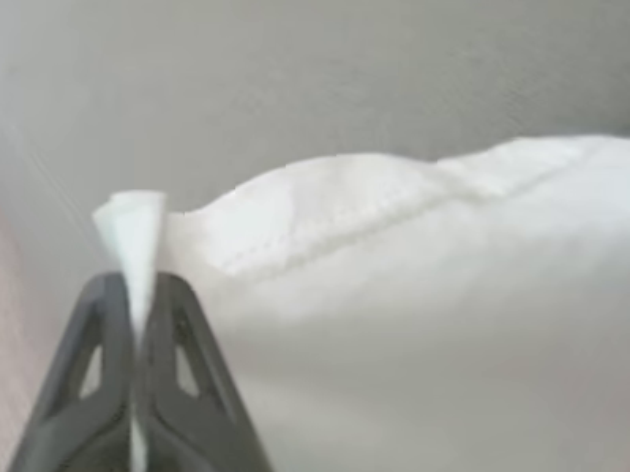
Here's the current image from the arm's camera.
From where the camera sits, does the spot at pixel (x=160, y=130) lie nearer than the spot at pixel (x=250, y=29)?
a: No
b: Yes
b
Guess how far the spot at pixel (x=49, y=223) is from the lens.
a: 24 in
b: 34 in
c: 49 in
a
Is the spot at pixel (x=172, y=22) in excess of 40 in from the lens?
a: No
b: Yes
a
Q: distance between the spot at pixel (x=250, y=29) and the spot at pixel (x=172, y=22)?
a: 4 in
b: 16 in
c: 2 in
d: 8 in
a
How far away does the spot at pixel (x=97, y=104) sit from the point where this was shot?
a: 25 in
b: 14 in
a
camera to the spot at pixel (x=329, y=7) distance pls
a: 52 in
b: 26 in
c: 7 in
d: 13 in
b
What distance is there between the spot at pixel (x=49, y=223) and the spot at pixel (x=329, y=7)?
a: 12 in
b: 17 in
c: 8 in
a
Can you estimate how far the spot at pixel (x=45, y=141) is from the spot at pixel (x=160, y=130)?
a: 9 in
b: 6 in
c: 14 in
b
